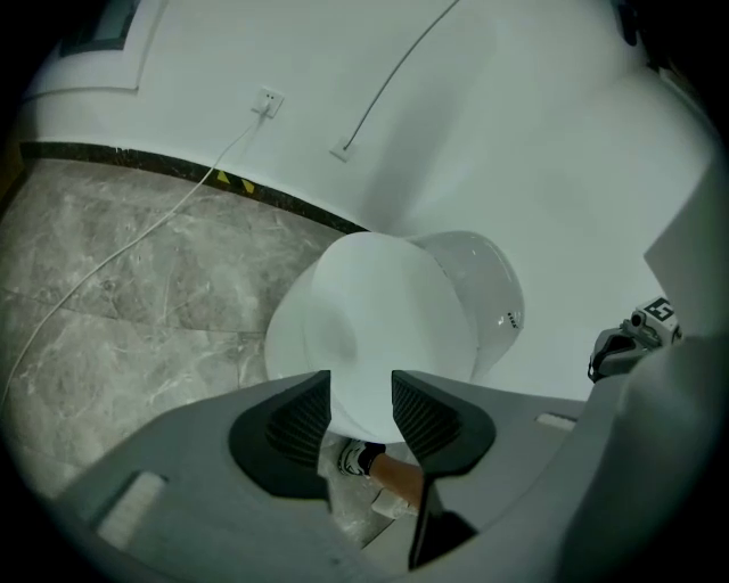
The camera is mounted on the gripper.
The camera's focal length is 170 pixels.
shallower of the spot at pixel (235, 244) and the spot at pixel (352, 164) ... The spot at pixel (235, 244)
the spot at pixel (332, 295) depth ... 19.5cm
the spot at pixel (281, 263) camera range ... 65.2cm
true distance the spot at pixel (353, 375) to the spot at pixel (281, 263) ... 61.3cm
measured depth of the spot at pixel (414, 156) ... 67.1cm
